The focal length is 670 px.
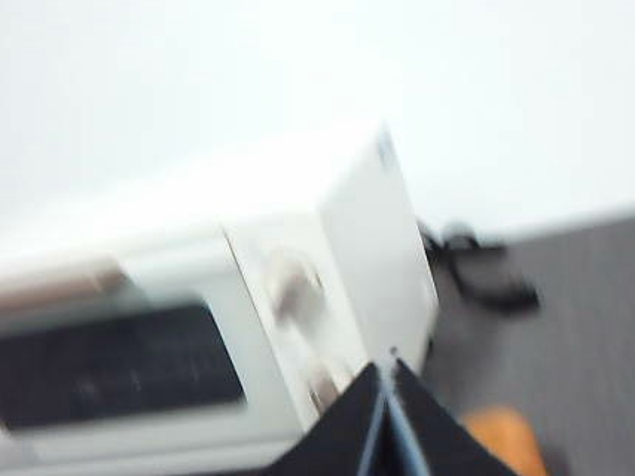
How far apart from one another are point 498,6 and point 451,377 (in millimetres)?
398

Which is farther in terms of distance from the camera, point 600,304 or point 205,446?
point 600,304

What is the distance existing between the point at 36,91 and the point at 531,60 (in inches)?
23.06

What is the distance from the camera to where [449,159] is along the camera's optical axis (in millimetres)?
776

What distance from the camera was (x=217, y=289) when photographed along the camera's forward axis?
44.2 cm

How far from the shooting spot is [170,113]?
830mm

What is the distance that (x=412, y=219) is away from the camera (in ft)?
1.956

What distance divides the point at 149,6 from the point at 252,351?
19.27 inches

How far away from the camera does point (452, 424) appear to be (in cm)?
10.1

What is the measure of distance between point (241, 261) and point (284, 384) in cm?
9.4

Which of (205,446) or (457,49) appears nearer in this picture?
(205,446)

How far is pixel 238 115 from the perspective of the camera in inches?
31.98

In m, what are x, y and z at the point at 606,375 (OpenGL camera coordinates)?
(0.218, -0.104, -0.487)

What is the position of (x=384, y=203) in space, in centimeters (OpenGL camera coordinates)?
(5.3, 2.8, -53.0)

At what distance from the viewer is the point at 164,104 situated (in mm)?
827

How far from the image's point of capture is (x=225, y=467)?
51.0cm

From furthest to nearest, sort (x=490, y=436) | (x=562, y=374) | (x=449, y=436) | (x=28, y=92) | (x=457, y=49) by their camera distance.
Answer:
(x=28, y=92), (x=457, y=49), (x=562, y=374), (x=490, y=436), (x=449, y=436)

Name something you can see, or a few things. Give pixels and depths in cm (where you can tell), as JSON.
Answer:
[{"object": "oven", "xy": [188, 341], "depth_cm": 46.9}, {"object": "potato", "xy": [506, 445]}]
